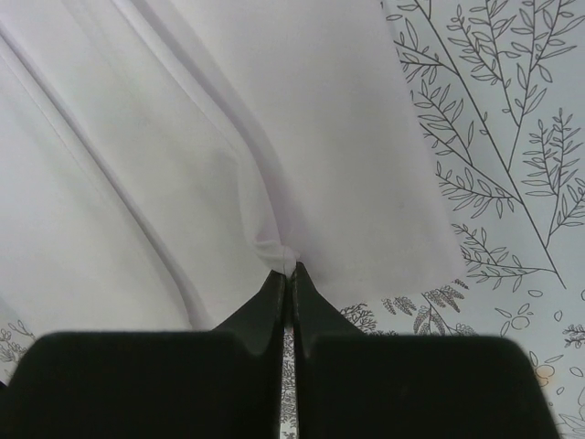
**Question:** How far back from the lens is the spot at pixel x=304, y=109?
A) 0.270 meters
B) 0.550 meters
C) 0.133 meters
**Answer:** C) 0.133 meters

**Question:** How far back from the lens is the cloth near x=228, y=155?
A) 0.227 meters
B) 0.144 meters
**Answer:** B) 0.144 meters

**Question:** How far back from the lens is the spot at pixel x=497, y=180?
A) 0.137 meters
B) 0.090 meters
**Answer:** A) 0.137 meters

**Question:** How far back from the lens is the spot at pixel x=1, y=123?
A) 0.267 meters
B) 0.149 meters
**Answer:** B) 0.149 meters

